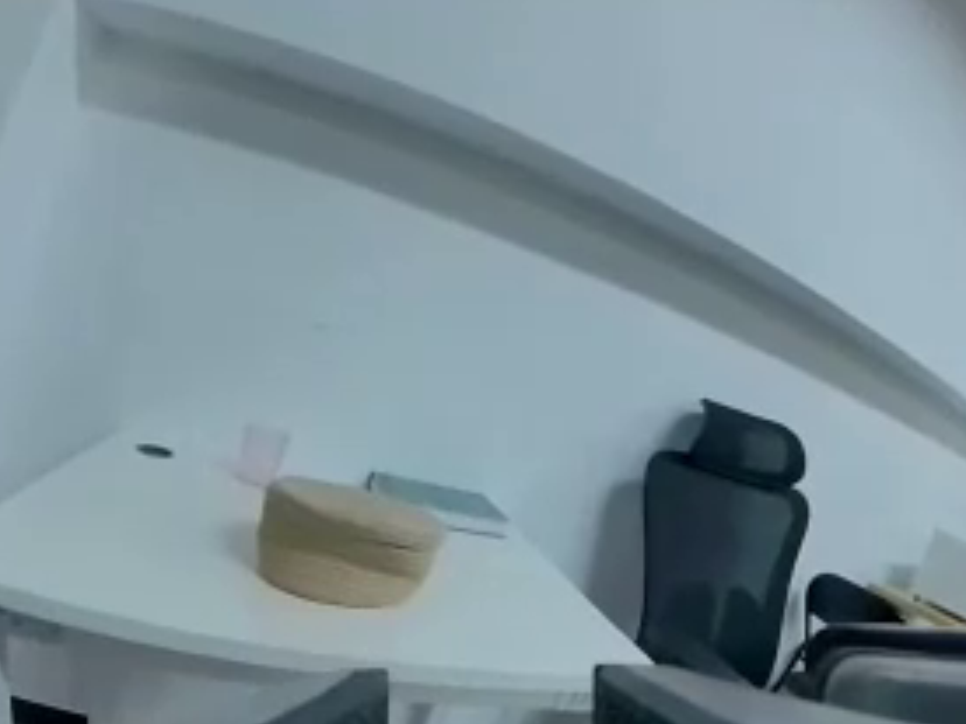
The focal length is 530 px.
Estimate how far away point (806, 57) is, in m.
1.085
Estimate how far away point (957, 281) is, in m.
1.411
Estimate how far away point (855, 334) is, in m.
1.349
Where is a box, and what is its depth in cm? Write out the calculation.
Position in the image: (348, 540)
Edge pixels: (255, 531), (431, 561)
Apparent size = √((431 - 255)² + (561 - 531)²) = 179 px
Physical size ≈ 20.2 cm
Distance from the camera = focal length · physical size / apparent size = 530 · 20.2 / 179 = 59.8 cm
